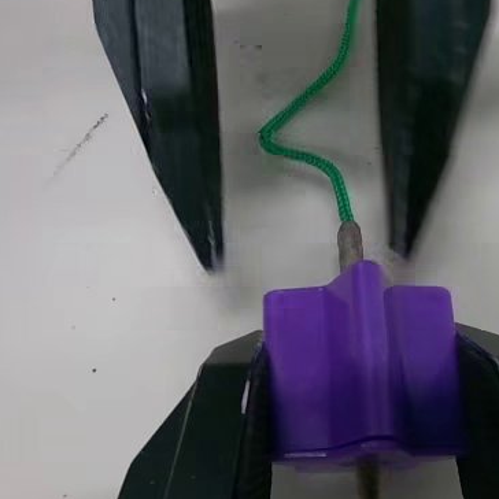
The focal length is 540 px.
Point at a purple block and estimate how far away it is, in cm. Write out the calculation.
Position in the image: (358, 348)
Edge pixels: (355, 265), (369, 453)
Size in the image = √((369 - 355)² + (453 - 265)²) = 189 px
Real size ≈ 2.8 cm
Depth = focal length · real size / size in the image = 540 · 2.8 / 189 = 8.0 cm
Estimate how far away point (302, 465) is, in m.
0.083
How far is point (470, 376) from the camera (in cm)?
8.0
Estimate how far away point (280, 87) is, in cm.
13.3
